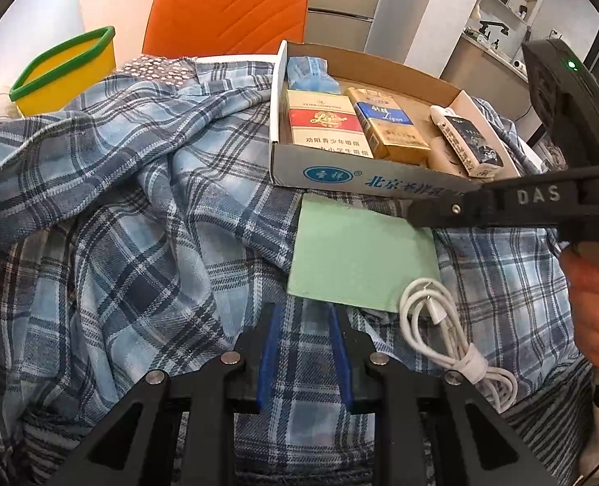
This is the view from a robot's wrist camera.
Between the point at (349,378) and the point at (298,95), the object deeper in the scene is the point at (298,95).
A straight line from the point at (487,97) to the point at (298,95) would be 155cm long.
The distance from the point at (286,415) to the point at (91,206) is 16cm.
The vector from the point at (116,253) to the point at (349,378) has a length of 13cm.
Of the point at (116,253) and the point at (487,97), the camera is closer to the point at (116,253).
